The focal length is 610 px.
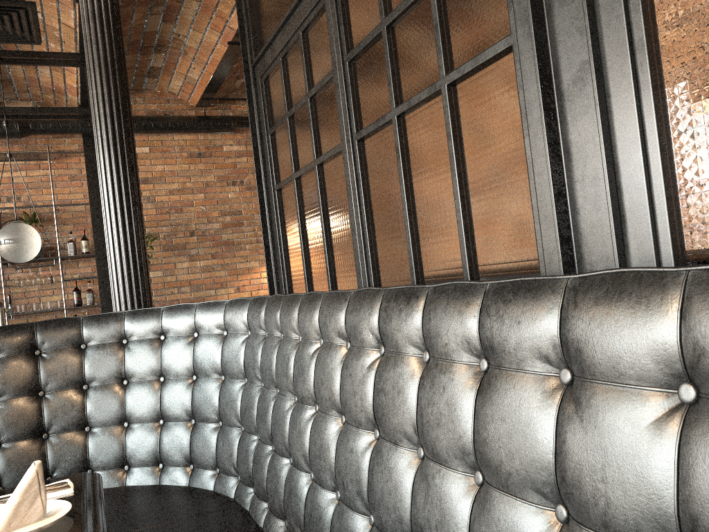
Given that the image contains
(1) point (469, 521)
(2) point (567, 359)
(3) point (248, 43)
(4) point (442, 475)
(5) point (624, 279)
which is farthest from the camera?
(3) point (248, 43)

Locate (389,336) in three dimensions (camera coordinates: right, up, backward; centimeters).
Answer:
(7, -14, -124)

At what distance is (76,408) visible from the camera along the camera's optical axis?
8.43ft

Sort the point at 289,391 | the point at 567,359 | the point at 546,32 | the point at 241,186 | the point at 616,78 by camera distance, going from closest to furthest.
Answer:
the point at 567,359 < the point at 616,78 < the point at 546,32 < the point at 289,391 < the point at 241,186

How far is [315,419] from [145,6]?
465 centimetres

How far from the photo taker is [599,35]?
1233 mm

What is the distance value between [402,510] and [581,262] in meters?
0.66

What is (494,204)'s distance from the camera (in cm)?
164

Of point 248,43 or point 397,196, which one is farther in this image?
point 248,43

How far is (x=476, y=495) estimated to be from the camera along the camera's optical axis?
0.95 meters

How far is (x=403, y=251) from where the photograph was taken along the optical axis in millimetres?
2122

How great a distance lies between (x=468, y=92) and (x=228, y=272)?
237 inches

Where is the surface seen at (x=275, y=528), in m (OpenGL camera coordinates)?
(-0.23, -0.76, -1.78)

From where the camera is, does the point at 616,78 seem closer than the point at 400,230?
Yes

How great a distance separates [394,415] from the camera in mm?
1183

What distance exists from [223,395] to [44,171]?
19.1ft

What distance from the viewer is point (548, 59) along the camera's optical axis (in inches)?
54.5

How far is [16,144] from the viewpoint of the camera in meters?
6.95

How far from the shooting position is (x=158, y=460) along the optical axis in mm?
2507

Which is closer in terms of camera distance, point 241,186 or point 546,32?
point 546,32

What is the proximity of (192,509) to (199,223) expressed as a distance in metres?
5.52

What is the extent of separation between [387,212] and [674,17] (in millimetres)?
1212

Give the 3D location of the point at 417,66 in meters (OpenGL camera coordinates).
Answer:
(0.20, 0.62, -1.92)
